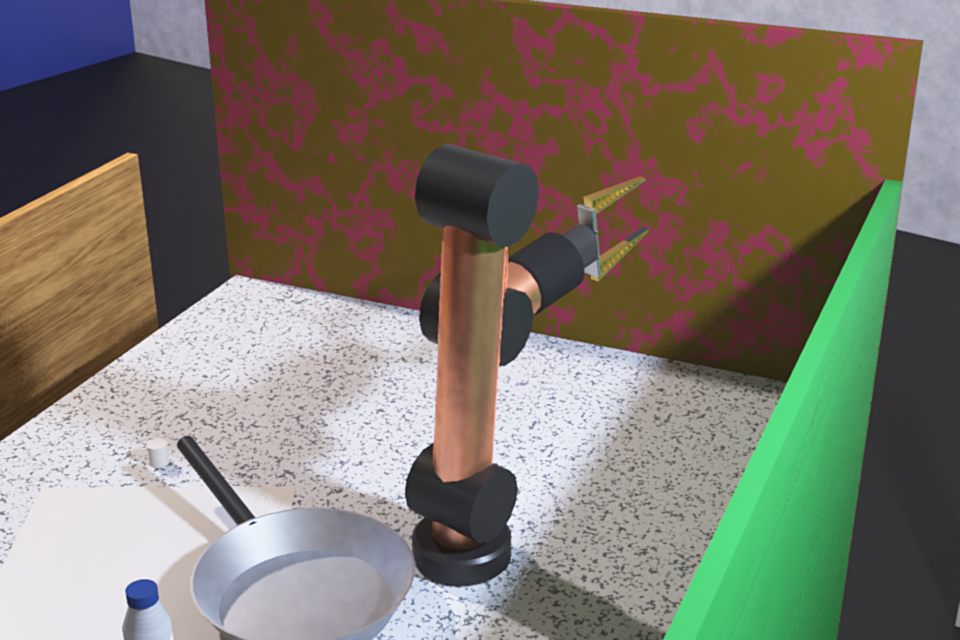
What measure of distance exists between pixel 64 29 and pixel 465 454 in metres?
4.580

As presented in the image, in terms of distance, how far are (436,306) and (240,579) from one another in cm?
37.6

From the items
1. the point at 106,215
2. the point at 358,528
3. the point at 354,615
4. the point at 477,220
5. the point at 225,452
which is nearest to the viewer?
the point at 477,220

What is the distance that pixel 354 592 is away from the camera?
1507mm

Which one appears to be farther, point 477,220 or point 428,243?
point 428,243

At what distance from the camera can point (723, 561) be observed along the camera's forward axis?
1.039 m

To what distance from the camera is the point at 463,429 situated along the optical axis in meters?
1.464

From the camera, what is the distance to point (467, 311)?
1411mm

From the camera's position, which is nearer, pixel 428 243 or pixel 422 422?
pixel 422 422

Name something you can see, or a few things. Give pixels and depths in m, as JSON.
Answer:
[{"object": "pan", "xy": [297, 569], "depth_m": 1.544}]

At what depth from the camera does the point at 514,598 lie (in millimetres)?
1504

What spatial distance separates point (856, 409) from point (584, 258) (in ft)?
1.396

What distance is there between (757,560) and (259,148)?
121.8 centimetres

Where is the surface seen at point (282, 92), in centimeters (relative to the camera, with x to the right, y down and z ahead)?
(-29.8, -34.3, 207.4)

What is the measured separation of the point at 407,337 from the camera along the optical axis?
6.756ft

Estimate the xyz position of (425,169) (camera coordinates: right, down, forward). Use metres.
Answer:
(-0.055, -0.152, 1.385)

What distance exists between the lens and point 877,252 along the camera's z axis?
1632mm

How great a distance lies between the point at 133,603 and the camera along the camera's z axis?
50.68 inches
